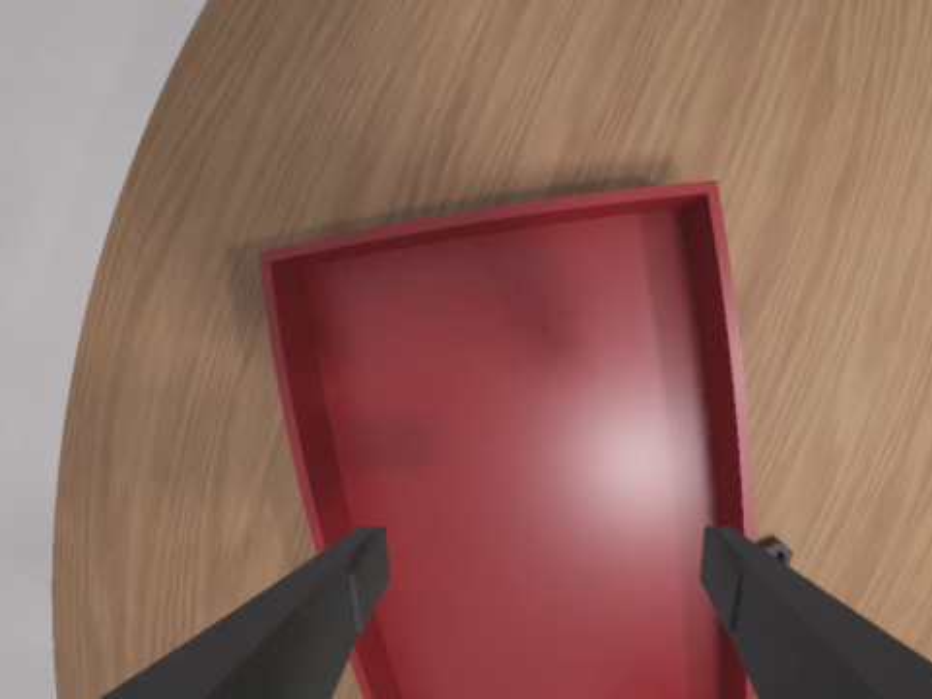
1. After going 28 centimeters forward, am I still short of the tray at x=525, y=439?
No
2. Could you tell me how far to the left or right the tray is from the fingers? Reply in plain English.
Something like 0.9 centimeters to the left.
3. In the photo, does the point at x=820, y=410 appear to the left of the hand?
No
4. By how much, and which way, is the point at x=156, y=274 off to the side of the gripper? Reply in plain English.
20.8 centimeters to the left.
